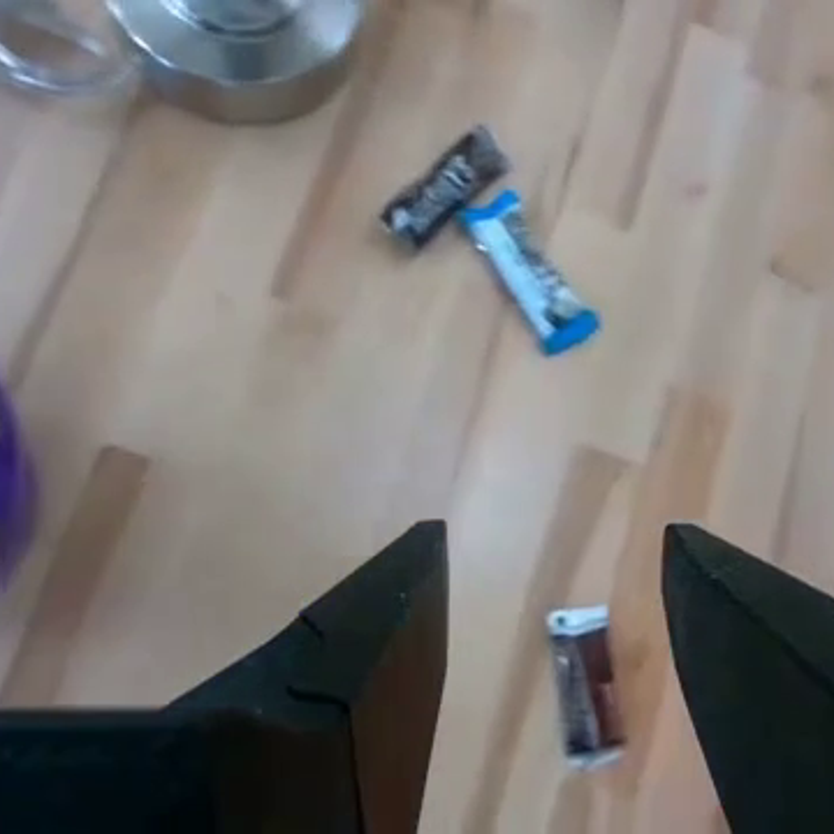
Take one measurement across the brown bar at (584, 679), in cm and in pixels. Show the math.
Real size ≈ 7.5 cm
Edges: (576, 608), (595, 760)
Size in the image = √((595 - 576)² + (760 - 608)²) = 153 px
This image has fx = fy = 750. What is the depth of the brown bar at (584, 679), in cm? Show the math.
Depth = focal length × real size / size in the image = 750 × 7.5 / 153 = 36.8 cm
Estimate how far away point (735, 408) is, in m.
0.43
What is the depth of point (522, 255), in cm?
39.9
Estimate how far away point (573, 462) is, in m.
0.40
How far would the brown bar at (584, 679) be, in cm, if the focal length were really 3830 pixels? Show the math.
Depth = focal length × real size / size in the image = 3830 × 7.5 / 153 = 187.7 cm
